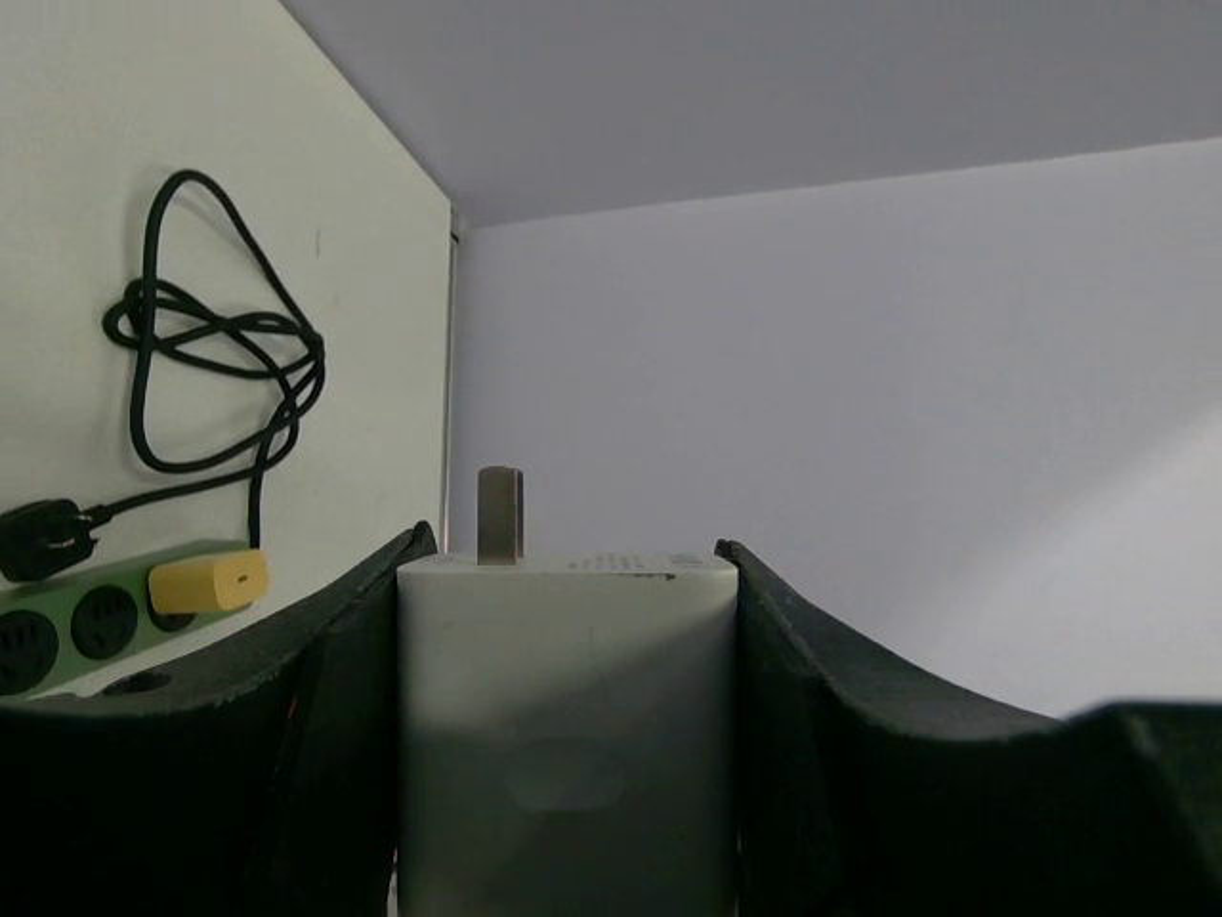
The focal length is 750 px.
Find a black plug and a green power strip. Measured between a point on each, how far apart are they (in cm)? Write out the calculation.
Black plug: at (44, 535), depth ≈ 35.6 cm
Green power strip: at (69, 625), depth ≈ 35.6 cm
Gap across the image ≈ 4.5 cm
Depth gap = 35.6 − 35.6 = 0.0 cm
Distance = √(gap across the image² + depth gap²) = √(4.5² + 0.0²) = 4.5 cm
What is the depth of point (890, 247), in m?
0.827
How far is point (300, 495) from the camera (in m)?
0.579
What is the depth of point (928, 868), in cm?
5.5
